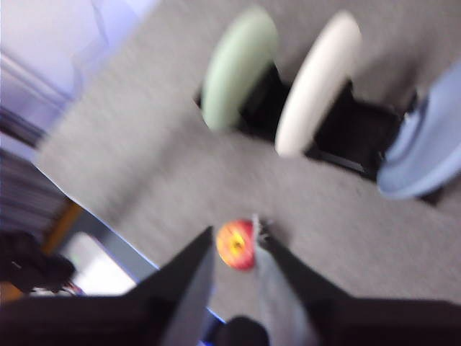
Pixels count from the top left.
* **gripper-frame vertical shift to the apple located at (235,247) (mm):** down 183
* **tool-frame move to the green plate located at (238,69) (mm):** right 4; up 40; forward 388
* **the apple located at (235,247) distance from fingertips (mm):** 316
